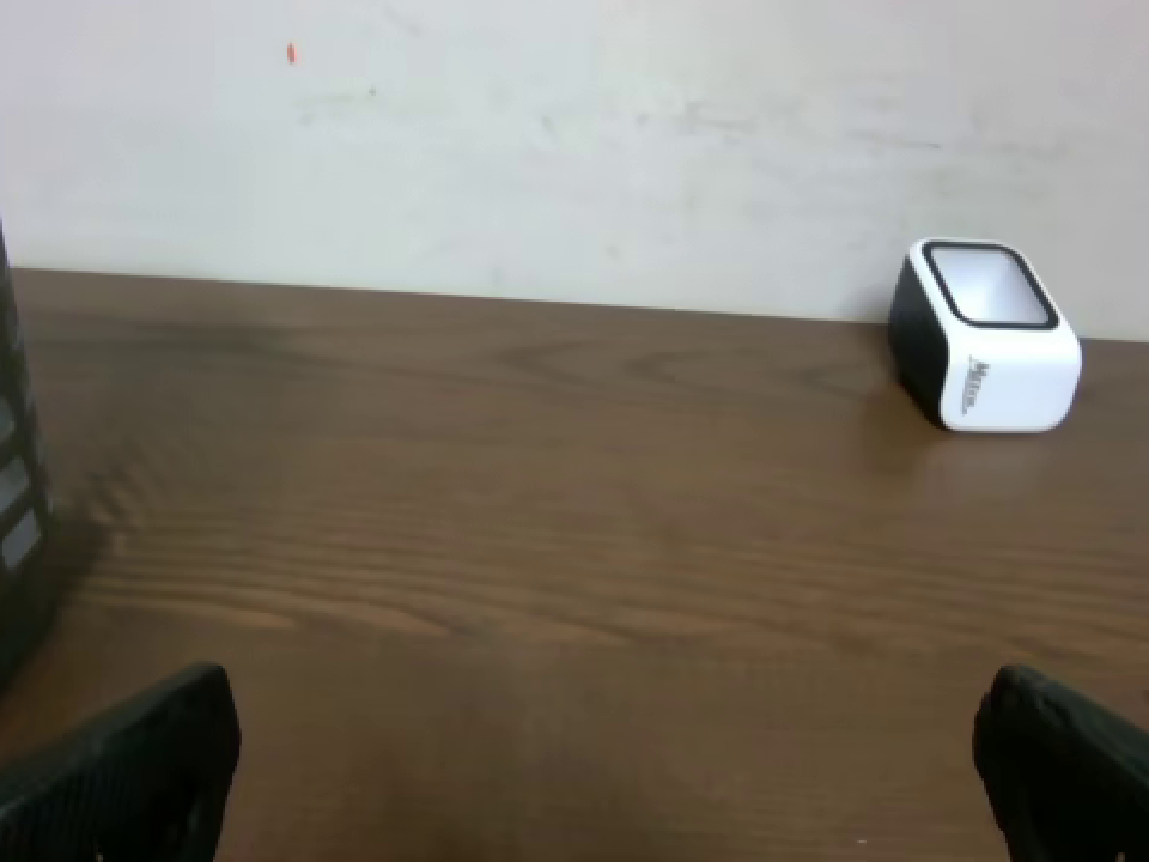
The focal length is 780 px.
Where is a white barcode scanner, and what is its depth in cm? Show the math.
Position in the image: (985, 338)
Edges: (889, 336), (1075, 336)
Size in pixels = 1075 - 889 = 186 px
Actual size ~ 11.3 cm
Distance = focal length * actual size / size in pixels = 780 * 11.3 / 186 = 47.4 cm
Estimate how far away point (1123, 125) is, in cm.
54.7
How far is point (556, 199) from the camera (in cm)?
56.2
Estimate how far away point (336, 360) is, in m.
0.506
